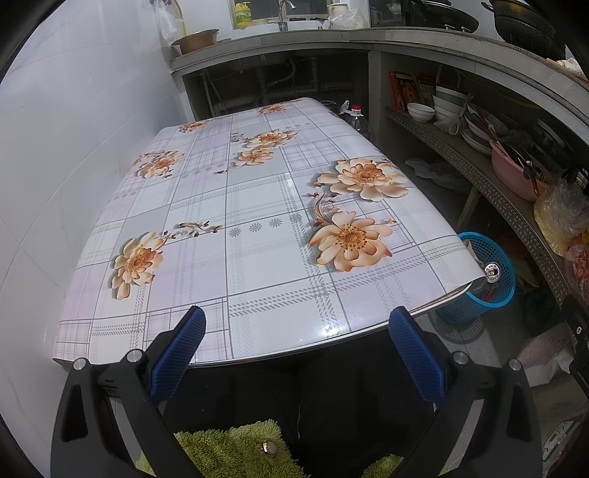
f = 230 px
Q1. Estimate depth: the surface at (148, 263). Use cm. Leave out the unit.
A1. 24.4

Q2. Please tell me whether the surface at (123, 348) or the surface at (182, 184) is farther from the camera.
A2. surface at (182, 184)

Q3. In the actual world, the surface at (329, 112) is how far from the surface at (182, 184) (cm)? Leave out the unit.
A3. 42.3

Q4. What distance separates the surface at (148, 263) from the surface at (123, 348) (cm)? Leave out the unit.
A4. 11.4

